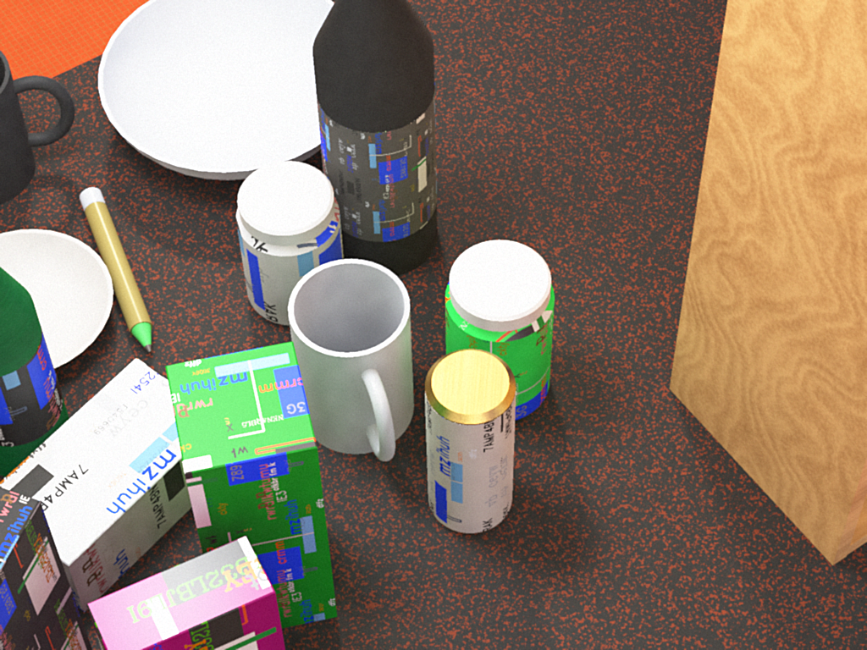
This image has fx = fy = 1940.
Checking: how far is the mug located at (360,380) from my camera right now?
The camera is separated from the mug located at (360,380) by 1.19 m.

How far from the camera would you say the jar located at (285,232) is?
Judging by eye, the jar located at (285,232) is 1.23 m from the camera.

The jar located at (285,232) is how far from the spot at (466,516)?
A string stretched from the spot at (466,516) to the jar located at (285,232) would measure 0.21 m.

Please determine whether the spot at (838,454) is closer to the camera than the marker located at (117,266).
yep

is the spot at (679,494) closer than 0.77 m to the camera
nope

distance from camera to the spot at (89,600)?
The distance from the camera to the spot at (89,600) is 1.18 m.

